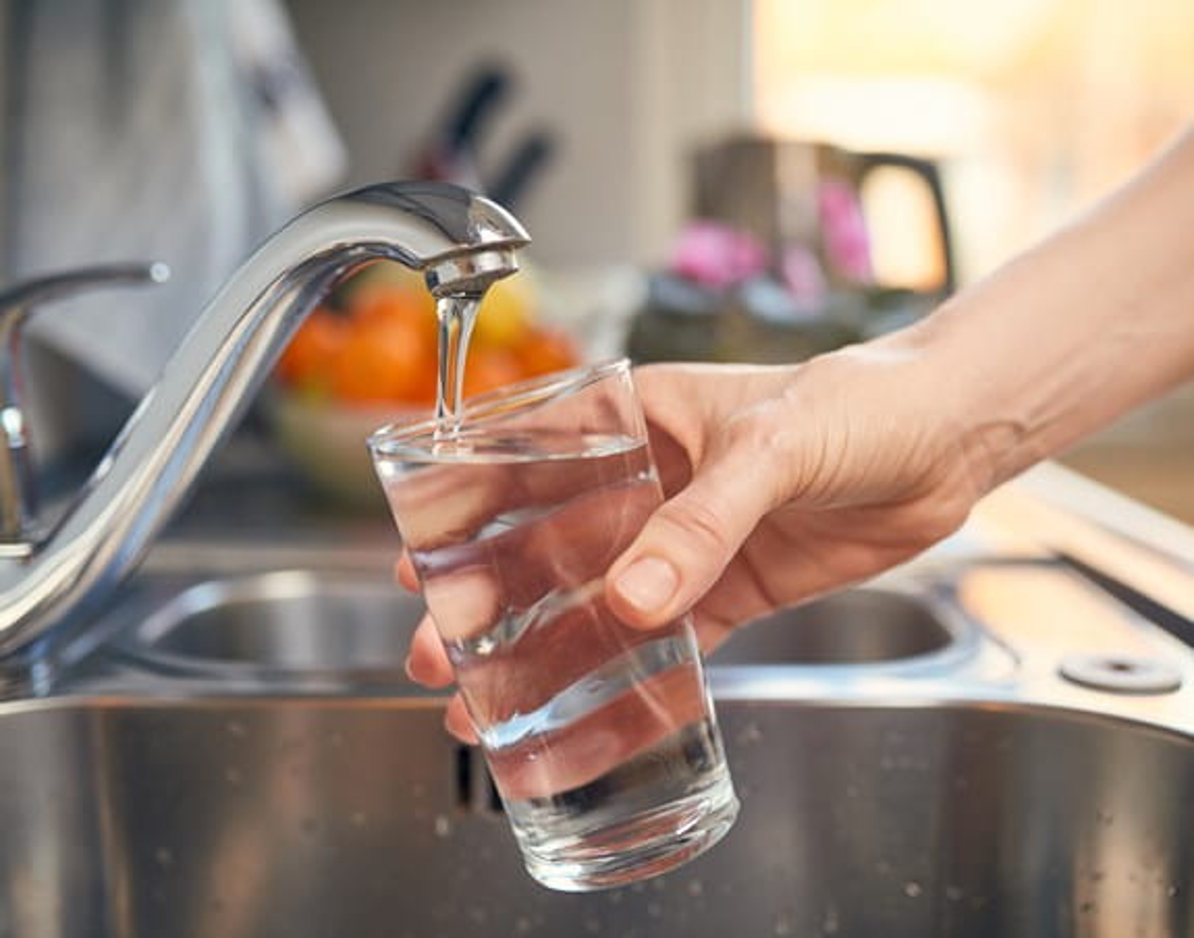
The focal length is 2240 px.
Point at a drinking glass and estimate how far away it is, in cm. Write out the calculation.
Location: (557, 631)
Endpoints: (491, 395), (640, 876)
Apparent span = √((640 - 491)² + (876 - 395)²) = 504 px
True span ≈ 13.5 cm
Distance = focal length × true span / apparent span = 2240 × 13.5 / 504 = 60.0 cm
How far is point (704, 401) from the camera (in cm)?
69.3
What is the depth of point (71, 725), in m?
0.714
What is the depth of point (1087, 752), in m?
0.693
